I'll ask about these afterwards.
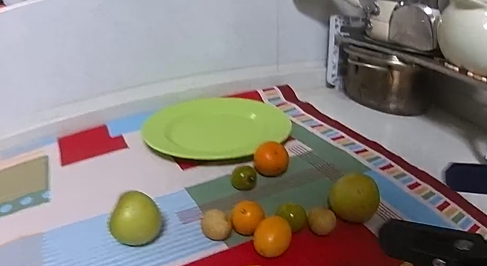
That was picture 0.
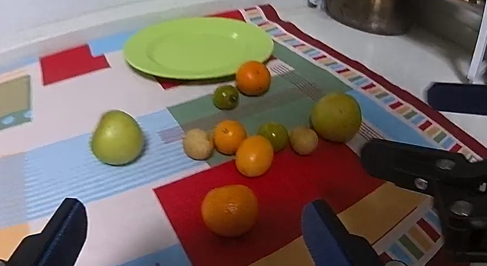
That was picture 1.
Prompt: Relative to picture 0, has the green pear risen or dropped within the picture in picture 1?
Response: Risen

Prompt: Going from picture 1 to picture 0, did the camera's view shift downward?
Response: No

